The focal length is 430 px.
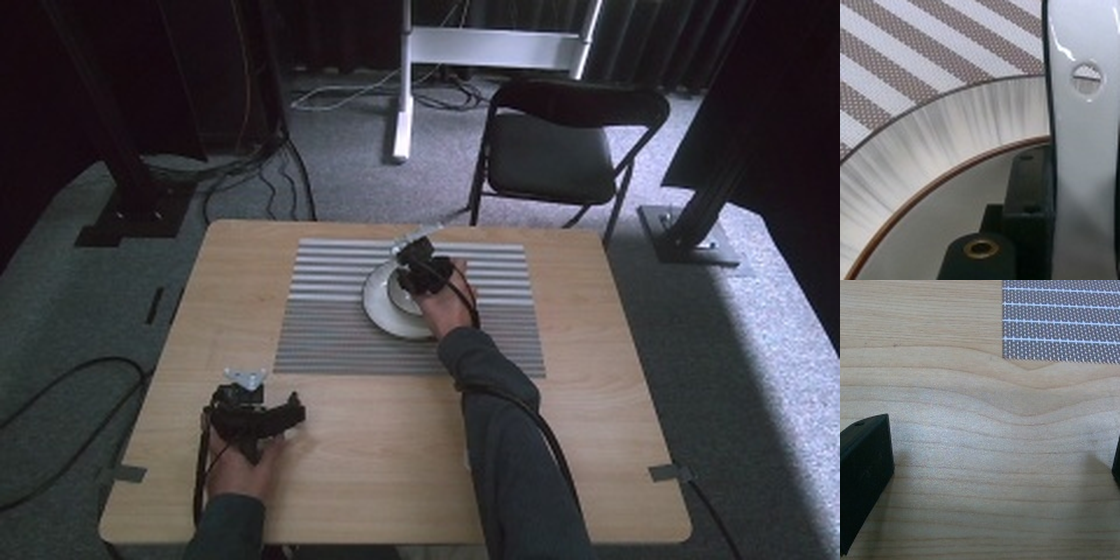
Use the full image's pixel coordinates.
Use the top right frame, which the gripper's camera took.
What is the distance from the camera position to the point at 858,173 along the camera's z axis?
0.152m

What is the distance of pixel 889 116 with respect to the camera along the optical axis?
0.198 meters

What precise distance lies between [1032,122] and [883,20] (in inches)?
4.17

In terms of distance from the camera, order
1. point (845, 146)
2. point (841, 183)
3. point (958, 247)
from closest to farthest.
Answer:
point (958, 247) → point (841, 183) → point (845, 146)

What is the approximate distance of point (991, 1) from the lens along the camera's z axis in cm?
23.3

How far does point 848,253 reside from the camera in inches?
5.82

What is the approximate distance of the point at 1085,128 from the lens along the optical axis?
0.289 feet

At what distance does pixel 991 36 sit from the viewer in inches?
8.67

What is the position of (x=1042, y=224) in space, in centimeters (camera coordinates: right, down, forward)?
(1.1, 1.5, 7.3)

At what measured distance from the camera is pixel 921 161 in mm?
160

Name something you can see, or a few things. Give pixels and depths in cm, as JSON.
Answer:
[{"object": "white ceramic spoon", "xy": [1083, 106], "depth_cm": 8.7}, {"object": "white plate", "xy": [891, 173], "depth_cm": 15.6}]

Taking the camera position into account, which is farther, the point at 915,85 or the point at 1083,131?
the point at 915,85

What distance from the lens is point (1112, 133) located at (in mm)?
88

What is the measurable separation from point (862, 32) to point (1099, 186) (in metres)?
0.169

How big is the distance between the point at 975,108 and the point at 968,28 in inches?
2.96

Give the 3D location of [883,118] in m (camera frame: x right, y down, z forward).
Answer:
(-0.042, -0.009, 0.198)

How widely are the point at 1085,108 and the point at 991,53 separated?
0.134 m

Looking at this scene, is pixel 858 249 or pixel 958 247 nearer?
pixel 958 247
